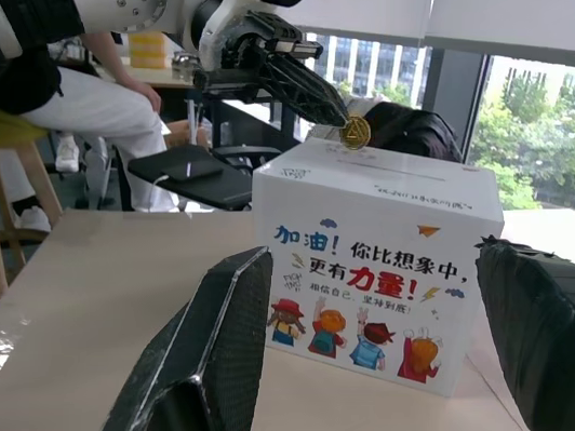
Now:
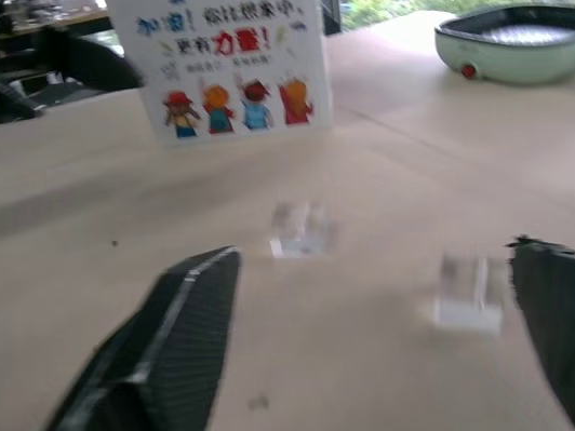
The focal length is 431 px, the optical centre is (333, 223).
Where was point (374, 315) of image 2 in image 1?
out of view
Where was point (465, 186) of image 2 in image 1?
out of view
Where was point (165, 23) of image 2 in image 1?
[307, 239]
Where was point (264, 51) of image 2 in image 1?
[404, 301]
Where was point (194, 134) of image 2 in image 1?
[291, 343]
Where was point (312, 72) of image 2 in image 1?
[451, 340]
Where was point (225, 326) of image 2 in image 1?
on the gripper
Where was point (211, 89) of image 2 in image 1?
[329, 312]
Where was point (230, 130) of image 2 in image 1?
[332, 355]
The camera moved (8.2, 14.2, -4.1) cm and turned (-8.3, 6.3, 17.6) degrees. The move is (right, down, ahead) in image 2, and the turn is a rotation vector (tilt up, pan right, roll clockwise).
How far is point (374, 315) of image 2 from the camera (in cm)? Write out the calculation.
In image 1: out of view, so can't triangulate
Estimated depth ≈ 20.6 cm
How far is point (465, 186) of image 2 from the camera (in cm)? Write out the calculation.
In image 1: out of view, so can't triangulate
Estimated depth ≈ 29.3 cm
